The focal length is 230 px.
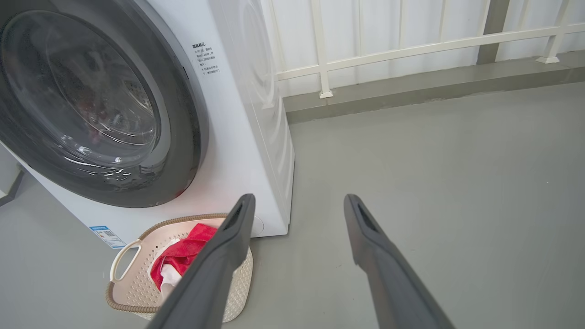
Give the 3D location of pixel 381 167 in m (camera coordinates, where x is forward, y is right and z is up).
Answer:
(0.834, 0.331, 0.054)

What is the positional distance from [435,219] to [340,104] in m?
0.803

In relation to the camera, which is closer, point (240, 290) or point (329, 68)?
point (240, 290)

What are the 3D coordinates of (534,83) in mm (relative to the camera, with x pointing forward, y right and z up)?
(1061, 1213, 492)

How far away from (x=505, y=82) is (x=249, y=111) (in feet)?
4.462

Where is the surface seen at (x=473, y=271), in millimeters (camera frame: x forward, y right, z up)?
(482, 399, -198)

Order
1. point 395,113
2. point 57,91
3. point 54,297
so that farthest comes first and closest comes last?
1. point 395,113
2. point 54,297
3. point 57,91

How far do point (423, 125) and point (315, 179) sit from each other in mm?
578

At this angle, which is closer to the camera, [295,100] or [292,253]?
[292,253]

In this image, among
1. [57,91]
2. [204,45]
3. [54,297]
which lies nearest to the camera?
[204,45]

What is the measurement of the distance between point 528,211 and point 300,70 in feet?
3.683

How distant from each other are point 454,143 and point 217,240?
1022 millimetres

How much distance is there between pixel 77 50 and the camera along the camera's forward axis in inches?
14.86

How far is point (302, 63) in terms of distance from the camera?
1279 mm

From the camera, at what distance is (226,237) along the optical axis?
8.1cm

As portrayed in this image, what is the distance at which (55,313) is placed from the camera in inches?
24.48

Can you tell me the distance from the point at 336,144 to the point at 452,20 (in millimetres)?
966

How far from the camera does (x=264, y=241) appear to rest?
67.1cm

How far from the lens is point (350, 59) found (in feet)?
3.908

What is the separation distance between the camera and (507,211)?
1.889 ft

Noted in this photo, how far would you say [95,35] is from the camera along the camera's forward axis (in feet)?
1.152

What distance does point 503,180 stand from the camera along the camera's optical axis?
2.164ft

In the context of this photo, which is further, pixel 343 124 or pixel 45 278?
pixel 343 124
